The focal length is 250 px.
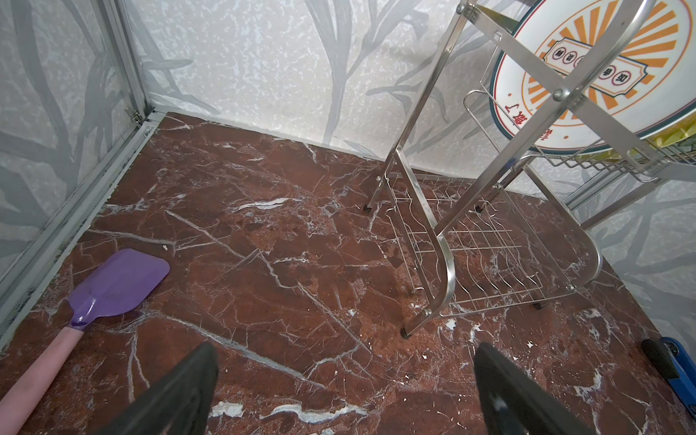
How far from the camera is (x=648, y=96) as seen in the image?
0.20 m

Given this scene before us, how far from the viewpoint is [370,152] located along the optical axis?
0.66 meters

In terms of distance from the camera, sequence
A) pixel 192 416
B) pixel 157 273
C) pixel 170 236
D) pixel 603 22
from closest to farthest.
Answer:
pixel 192 416 < pixel 603 22 < pixel 157 273 < pixel 170 236

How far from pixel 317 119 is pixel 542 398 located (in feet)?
1.95

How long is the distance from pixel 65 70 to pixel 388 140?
0.58m

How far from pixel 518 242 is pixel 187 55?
80.7 centimetres

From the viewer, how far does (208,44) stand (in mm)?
466

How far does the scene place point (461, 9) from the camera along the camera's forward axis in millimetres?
273

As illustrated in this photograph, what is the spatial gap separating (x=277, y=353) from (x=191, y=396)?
271 mm

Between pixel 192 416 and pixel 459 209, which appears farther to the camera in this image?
pixel 459 209

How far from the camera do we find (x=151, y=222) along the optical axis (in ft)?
1.22

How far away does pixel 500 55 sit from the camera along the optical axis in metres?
0.29

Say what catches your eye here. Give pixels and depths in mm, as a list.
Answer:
- glossy sunburst plate (642, 59): 205 mm
- purple flat-bladed spatula (114, 287): 295 mm

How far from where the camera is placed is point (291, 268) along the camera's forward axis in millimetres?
397

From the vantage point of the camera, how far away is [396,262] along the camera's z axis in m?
0.47

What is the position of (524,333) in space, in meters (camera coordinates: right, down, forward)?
(0.321, 0.197, 0.460)

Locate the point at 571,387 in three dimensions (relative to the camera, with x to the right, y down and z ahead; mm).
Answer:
(375, 266, 425)

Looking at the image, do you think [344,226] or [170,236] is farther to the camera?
[344,226]
